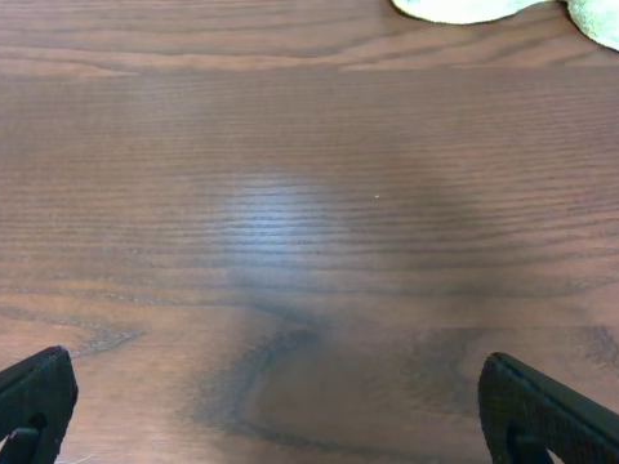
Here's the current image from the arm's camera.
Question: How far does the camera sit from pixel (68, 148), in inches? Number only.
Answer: 9.4

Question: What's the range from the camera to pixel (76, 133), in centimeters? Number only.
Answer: 24.4

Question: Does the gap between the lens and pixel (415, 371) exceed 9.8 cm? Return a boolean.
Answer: true

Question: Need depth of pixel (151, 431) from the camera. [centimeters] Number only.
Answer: 16.7

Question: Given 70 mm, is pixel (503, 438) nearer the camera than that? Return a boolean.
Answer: false

